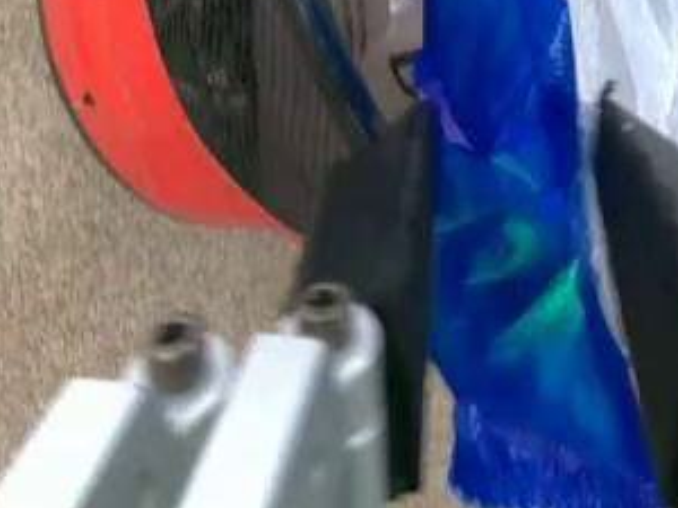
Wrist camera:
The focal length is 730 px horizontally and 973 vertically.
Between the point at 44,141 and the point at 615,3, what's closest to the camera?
The point at 615,3.
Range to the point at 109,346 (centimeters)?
42.8 centimeters.
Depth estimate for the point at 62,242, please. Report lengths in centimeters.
43.8 centimeters.
